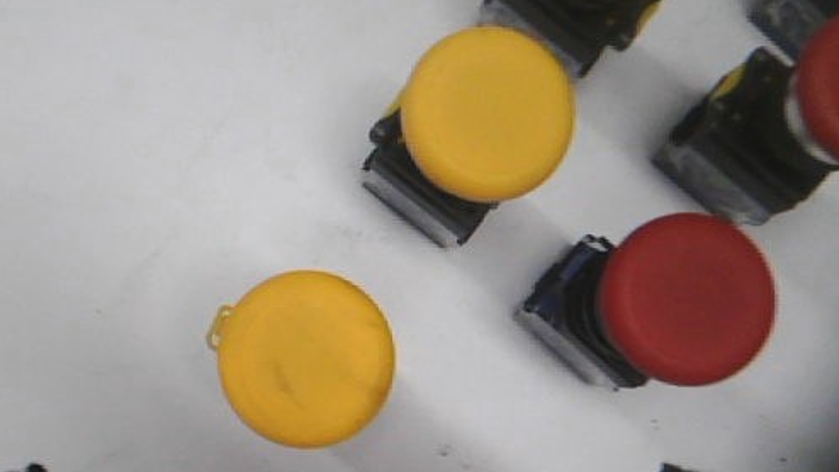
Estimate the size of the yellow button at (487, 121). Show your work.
Real size ~ 3.7 cm
Endpoints: (487, 28), (487, 201)
Size in pixels = 201 - 28 = 173 px
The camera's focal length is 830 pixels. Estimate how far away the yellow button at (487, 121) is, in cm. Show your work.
Distance = focal length * real size / size in pixels = 830 * 3.7 / 173 = 17.8 cm
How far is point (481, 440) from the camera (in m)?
0.253
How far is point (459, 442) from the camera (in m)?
0.252
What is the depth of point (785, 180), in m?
0.224
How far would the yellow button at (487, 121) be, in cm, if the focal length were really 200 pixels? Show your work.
Distance = focal length * real size / size in pixels = 200 * 3.7 / 173 = 4.3 cm
